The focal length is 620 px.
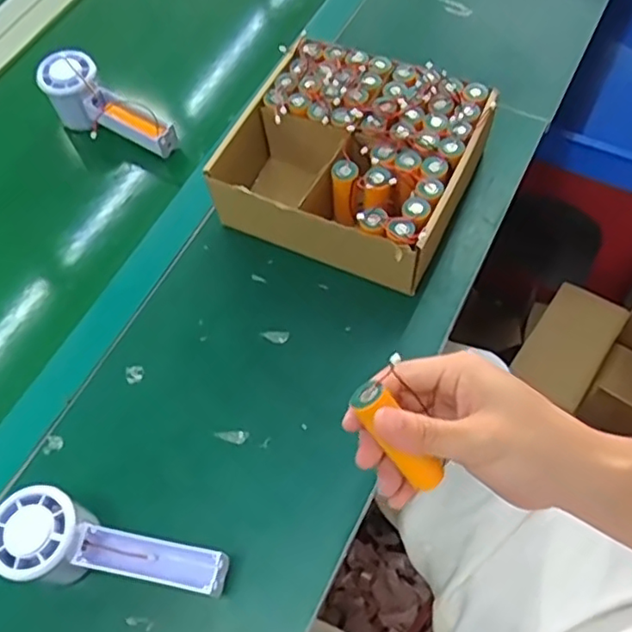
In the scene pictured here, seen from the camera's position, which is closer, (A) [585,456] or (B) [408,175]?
(A) [585,456]

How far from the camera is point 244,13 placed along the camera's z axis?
2.892 feet

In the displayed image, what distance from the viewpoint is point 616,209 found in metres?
1.016

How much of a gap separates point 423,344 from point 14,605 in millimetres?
358

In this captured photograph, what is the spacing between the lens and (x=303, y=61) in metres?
0.564

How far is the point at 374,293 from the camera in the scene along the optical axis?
20.84 inches

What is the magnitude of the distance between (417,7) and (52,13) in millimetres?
460

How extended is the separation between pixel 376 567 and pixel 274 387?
723mm

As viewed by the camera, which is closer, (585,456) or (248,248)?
(585,456)

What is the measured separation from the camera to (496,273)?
4.373 ft

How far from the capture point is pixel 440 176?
19.47 inches

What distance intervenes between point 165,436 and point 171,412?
0.069ft

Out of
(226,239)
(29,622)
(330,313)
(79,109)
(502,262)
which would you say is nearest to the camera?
(29,622)

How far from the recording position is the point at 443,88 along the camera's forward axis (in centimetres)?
53.5

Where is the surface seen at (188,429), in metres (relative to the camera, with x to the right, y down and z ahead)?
(-0.100, 0.089, 0.489)

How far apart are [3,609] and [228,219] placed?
34.8cm

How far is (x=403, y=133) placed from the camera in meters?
0.518

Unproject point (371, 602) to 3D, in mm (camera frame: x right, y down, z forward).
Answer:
(96, 496, 1075)

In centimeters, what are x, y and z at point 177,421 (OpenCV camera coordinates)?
(-11.0, 8.4, 49.5)

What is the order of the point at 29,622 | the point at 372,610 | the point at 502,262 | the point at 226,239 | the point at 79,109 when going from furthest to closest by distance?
the point at 502,262, the point at 372,610, the point at 79,109, the point at 226,239, the point at 29,622

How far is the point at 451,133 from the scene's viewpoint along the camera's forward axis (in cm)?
51.6

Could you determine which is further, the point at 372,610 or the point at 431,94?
the point at 372,610
